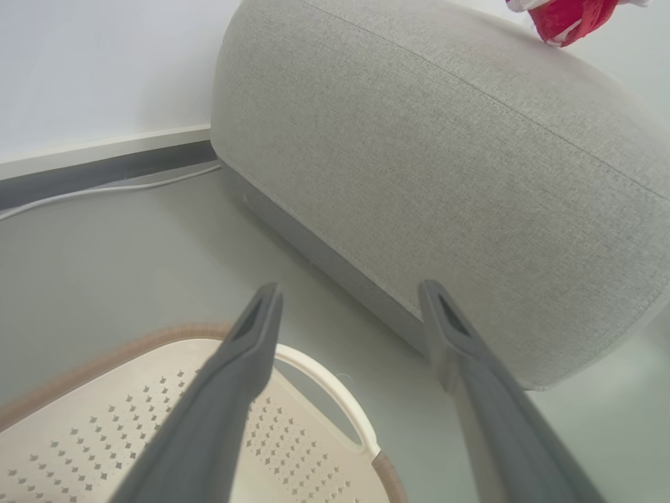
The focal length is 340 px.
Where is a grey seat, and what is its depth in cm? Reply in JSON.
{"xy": [468, 175], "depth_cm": 29.8}
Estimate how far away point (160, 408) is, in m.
0.273
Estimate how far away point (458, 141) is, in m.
0.296
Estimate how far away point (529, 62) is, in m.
0.320
